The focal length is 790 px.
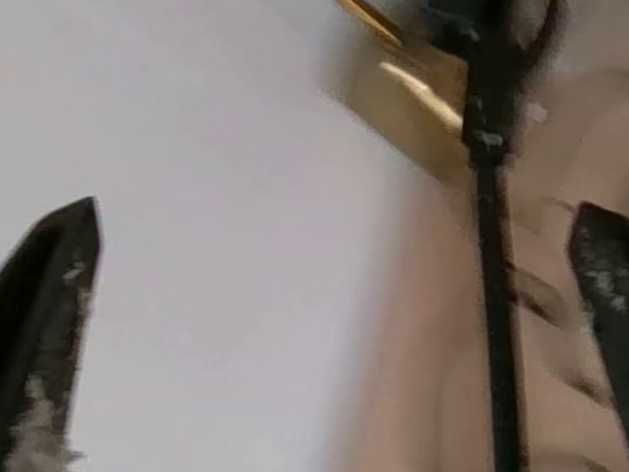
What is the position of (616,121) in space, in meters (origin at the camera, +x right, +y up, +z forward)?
(0.188, 0.072, 0.505)

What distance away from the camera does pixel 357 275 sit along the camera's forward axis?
1.934 ft

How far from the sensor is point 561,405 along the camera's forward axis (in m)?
0.442

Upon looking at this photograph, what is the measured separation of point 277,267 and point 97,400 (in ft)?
0.524

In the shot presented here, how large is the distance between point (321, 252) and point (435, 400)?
13.5cm

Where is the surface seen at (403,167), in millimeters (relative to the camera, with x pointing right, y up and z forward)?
(70, 55, 638)

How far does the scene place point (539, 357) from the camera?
46.7 centimetres

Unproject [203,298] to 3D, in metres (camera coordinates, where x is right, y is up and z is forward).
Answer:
(-0.073, -0.041, 0.502)

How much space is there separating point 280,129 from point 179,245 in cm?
12.8

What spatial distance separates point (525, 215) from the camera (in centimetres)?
52.4

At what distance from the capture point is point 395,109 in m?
0.552

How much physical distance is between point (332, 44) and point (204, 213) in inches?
7.63

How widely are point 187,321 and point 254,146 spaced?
13.8cm

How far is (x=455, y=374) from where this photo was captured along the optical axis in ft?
1.661

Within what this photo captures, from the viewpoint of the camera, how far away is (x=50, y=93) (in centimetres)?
46.6

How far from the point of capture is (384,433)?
52.6cm

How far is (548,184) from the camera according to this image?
523 millimetres
